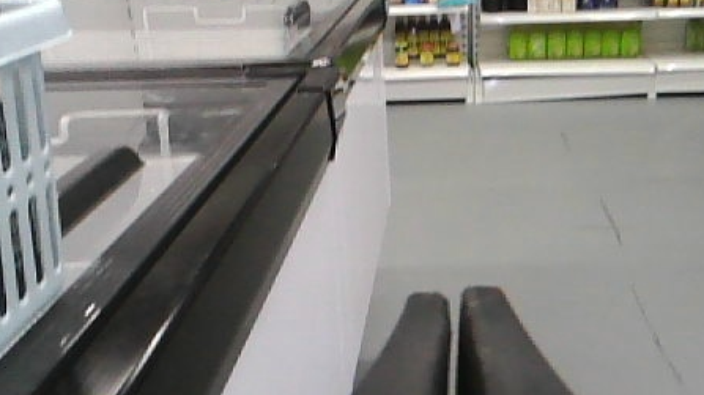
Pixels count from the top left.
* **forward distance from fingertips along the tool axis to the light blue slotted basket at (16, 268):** 0.222 meters.
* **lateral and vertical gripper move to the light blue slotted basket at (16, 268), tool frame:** 0.201 meters to the left; 0.116 meters down.
